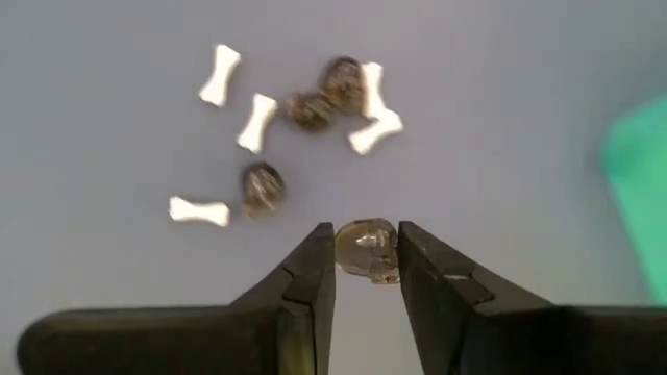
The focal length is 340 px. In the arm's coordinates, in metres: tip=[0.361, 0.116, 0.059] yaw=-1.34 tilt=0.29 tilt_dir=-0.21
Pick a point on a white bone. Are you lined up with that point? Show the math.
White bone: pixel (227, 57)
Spot straight below the gripper: (364, 245)
Error right in the image: about -0.049 m
Error up in the image: about 0.070 m
Image right, in the arm's axes = (cos(yaw), sin(yaw)) = (cos(-1.34), sin(-1.34)) = (0.229, -0.973)
Image up, in the arm's axes = (-sin(yaw), cos(yaw)) = (0.973, 0.229)
Move = error right * image right + error up * image up = -0.049 * (0.229, -0.973) + 0.070 * (0.973, 0.229) = (0.057, 0.064) m
Goal = tip + move = (0.361, 0.116) + (0.057, 0.064) = (0.418, 0.180) m
Distance to move = sqrt(0.057^2 + 0.064^2) = 0.086 m
Lined up (within 0.02 m)? 0.086 >= 0.02, so no
